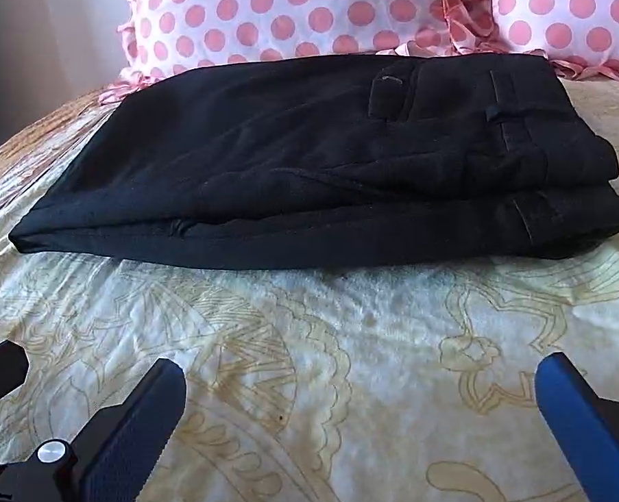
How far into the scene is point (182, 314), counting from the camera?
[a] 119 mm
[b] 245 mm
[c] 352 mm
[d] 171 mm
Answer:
d
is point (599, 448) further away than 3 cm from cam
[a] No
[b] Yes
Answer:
b
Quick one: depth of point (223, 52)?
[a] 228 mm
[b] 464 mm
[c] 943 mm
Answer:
b
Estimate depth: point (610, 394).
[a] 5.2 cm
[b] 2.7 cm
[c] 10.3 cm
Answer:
c
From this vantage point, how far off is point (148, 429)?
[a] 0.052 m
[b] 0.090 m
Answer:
b
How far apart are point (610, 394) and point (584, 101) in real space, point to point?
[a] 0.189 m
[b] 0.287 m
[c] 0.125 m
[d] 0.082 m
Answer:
b
